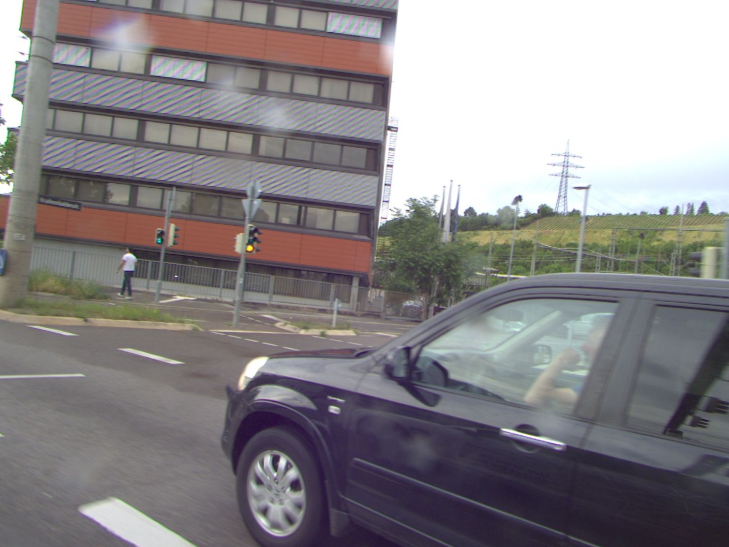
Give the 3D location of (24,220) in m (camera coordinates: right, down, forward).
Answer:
(-7.77, -1.16, 12.00)

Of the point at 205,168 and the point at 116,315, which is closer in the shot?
the point at 116,315

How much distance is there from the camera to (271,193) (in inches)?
1259

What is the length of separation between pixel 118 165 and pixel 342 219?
14115mm

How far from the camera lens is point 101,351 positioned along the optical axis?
8484mm

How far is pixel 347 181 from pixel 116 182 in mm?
14343

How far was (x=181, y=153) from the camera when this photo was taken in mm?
32131

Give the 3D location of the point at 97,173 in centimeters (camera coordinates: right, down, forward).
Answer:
(-1642, -590, 3220)

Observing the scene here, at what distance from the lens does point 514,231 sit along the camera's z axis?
3695cm

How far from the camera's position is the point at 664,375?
1.82m

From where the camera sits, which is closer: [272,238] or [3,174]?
[3,174]

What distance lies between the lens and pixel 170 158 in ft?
105

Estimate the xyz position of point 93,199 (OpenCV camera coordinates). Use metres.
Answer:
(-16.91, -4.45, 32.70)

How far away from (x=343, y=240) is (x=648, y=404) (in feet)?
95.2

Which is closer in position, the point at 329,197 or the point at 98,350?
the point at 98,350

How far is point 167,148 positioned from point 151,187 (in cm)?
252

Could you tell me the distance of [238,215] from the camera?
1281 inches

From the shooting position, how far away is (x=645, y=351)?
80.6 inches

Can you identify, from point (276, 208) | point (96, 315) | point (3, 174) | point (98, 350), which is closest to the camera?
point (98, 350)

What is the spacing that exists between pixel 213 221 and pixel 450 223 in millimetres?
14707

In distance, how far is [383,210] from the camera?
200 ft

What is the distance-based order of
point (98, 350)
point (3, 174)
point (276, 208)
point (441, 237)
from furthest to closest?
point (276, 208)
point (441, 237)
point (3, 174)
point (98, 350)

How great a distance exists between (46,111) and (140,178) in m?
20.9
